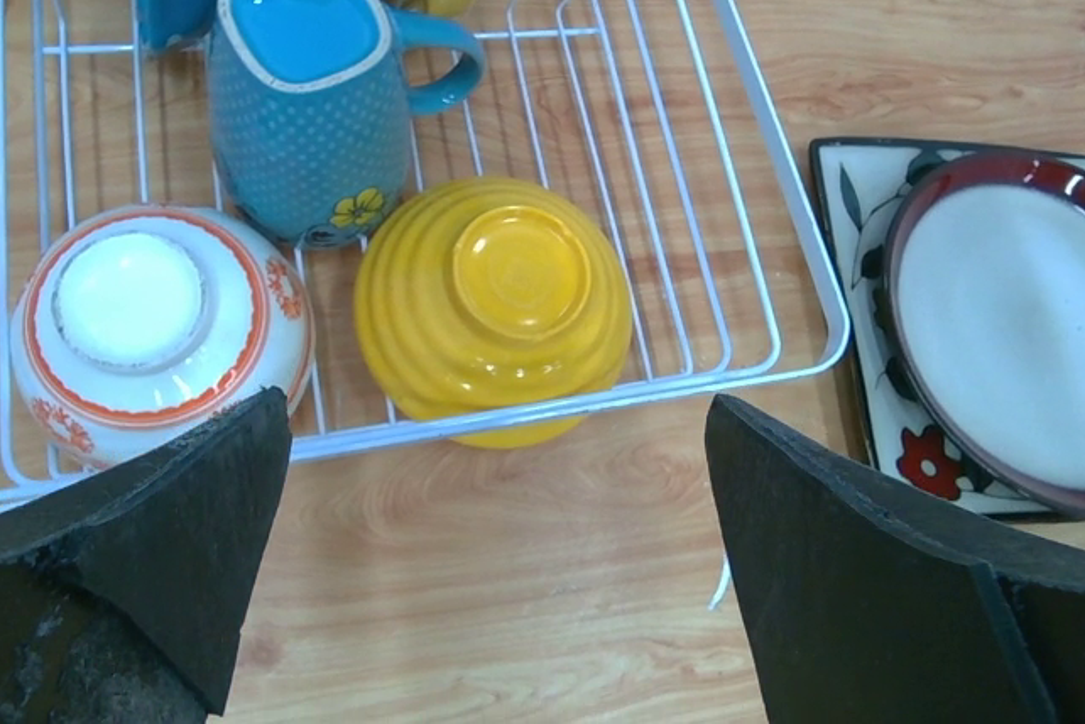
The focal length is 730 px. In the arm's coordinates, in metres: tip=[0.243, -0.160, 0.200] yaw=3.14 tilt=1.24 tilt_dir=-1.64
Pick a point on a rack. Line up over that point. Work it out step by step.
Rack: pixel (607, 107)
Going straight down, the gripper lands at: (414, 506)
Offset right in the picture: about 0.096 m
Offset up in the picture: about 0.218 m
Picture right, in the arm's axes = (cos(yaw), sin(yaw)) = (cos(3.14), sin(3.14)) = (-1.000, 0.002)
Picture up, in the arm's axes = (-sin(yaw), cos(yaw)) = (-0.002, -1.000)
Move = offset right * picture right + offset up * picture up = 0.096 * (-1.000, 0.002) + 0.218 * (-0.002, -1.000) = (-0.096, -0.218) m
Goal = tip + move = (0.243, -0.160) + (-0.096, -0.218) = (0.147, -0.378) m
Length of the move = sqrt((-0.096)^2 + (-0.218)^2) = 0.238 m
Lined up to begin with (within 0.02 m)? 0.238 >= 0.02, so no
